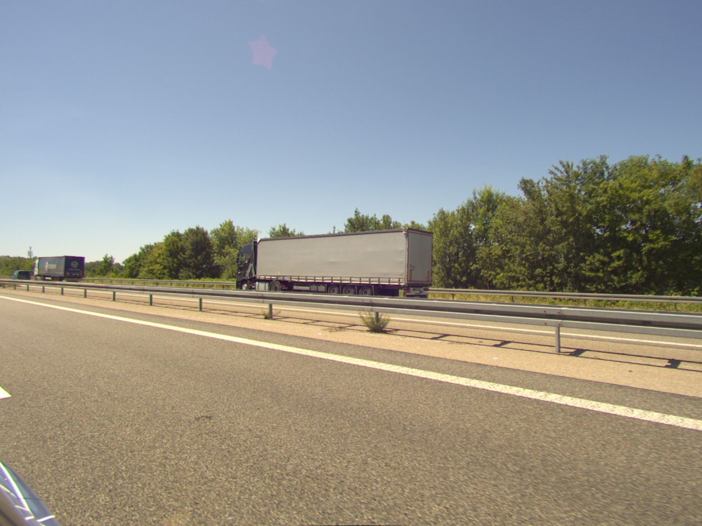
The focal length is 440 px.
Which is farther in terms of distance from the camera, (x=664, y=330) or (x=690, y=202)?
(x=690, y=202)

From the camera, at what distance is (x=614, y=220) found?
82.8 ft

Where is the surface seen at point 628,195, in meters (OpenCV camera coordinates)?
(15.81, -3.75, 24.63)

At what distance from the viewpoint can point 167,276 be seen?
6617 cm

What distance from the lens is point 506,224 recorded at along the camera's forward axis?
3099 cm

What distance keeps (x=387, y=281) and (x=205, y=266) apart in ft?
145

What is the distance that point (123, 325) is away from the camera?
11.3 metres

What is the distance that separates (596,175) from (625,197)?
9.80 feet

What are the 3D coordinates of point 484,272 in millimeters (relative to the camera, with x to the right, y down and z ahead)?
(9853, 722, 32175)

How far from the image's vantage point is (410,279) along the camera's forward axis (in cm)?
2330

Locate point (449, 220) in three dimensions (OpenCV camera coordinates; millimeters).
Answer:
(7641, -3207, 33896)

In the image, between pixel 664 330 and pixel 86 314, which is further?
pixel 86 314

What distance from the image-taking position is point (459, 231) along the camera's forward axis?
23961mm

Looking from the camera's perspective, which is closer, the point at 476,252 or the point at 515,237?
the point at 515,237

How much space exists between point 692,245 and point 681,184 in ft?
11.9

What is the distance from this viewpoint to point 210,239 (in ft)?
209

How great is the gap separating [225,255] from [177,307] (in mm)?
51552

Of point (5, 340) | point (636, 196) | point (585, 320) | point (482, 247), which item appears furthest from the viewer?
point (482, 247)

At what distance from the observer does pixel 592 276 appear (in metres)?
25.6

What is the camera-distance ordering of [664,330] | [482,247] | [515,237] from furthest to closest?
[482,247]
[515,237]
[664,330]

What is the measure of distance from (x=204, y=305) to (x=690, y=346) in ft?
51.2

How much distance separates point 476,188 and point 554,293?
1395cm

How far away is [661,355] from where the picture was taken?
6788 mm
